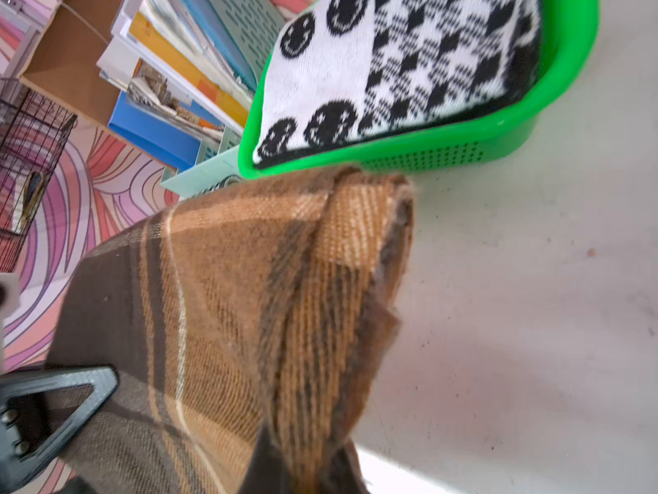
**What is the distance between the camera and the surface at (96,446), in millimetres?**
178 mm

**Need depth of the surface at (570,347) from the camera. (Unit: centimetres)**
22.2 cm

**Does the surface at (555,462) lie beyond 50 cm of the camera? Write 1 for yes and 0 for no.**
0

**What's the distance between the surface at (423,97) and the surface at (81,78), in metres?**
0.536 m

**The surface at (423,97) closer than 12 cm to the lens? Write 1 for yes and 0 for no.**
0

